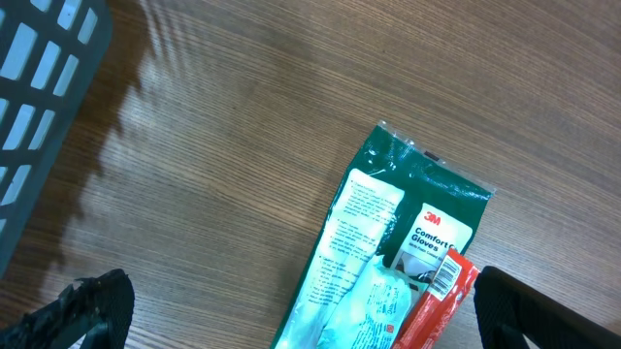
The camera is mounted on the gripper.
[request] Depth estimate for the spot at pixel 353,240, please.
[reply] Around 0.26m
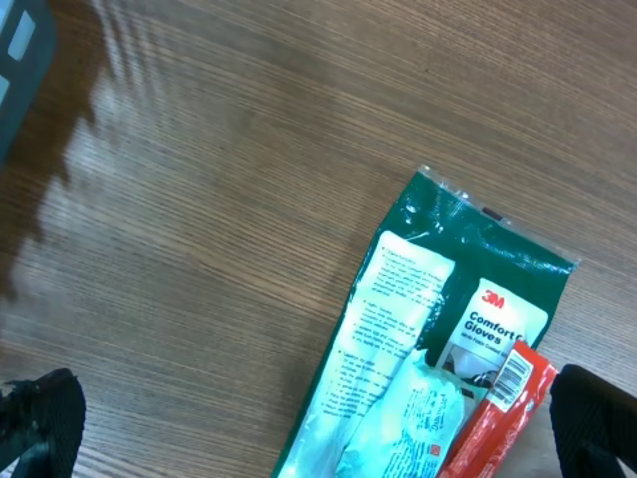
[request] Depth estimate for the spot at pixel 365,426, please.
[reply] Around 0.25m
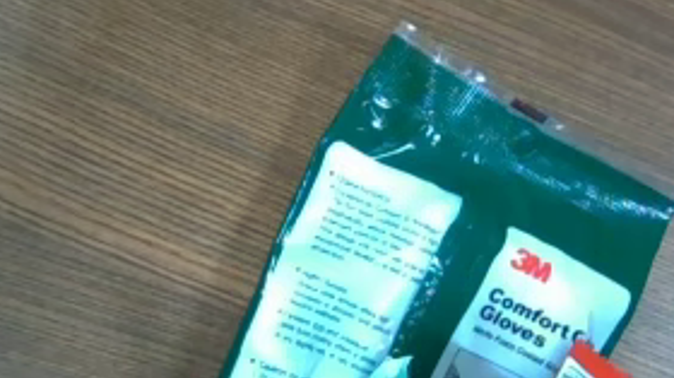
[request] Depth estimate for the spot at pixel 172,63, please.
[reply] Around 0.26m
